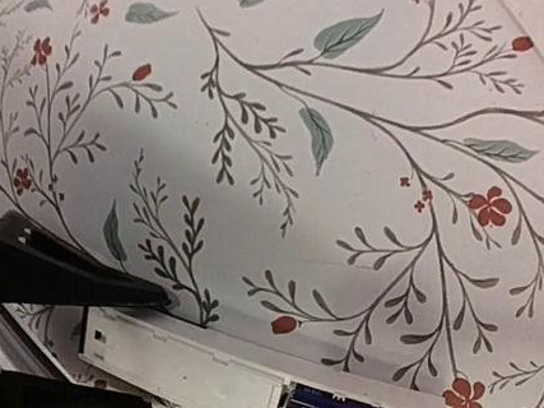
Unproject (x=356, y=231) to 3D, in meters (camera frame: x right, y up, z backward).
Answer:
(0.032, -0.010, -0.161)

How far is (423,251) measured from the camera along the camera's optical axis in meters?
0.15

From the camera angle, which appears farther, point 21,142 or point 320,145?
point 21,142

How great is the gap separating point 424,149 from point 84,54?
6.96 inches

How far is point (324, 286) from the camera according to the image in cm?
16.4

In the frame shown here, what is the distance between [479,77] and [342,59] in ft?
0.18

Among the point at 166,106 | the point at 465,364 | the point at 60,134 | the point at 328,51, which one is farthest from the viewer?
the point at 60,134

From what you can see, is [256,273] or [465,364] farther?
[256,273]

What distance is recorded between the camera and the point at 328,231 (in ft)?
0.54

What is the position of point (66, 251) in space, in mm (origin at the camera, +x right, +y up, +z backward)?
(-87, -20, -170)

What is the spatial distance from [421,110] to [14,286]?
15.8cm

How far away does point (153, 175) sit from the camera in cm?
19.0

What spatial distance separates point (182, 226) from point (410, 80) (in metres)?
0.11

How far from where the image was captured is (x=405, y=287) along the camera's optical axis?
0.15 meters

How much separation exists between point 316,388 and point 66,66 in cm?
20.3

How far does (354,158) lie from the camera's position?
0.16 m

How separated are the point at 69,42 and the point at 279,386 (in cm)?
20.6

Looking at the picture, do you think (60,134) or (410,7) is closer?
(410,7)

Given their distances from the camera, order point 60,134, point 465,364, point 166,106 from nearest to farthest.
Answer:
point 465,364
point 166,106
point 60,134

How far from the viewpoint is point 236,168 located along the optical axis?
0.18m

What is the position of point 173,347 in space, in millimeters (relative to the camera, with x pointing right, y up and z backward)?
(-37, -54, -155)

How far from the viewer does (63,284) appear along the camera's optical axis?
0.451 ft

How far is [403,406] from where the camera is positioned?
13.2 cm
